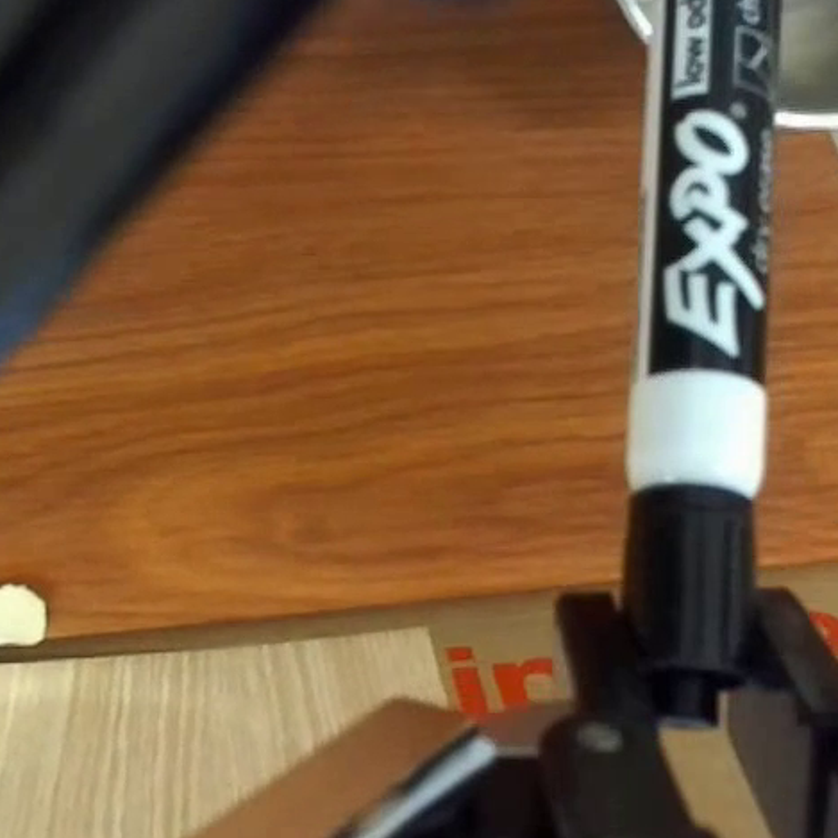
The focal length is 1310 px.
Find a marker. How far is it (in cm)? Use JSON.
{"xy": [708, 127], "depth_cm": 16.6}
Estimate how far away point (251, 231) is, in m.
0.29
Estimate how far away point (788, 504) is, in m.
0.36
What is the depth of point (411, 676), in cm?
34.8
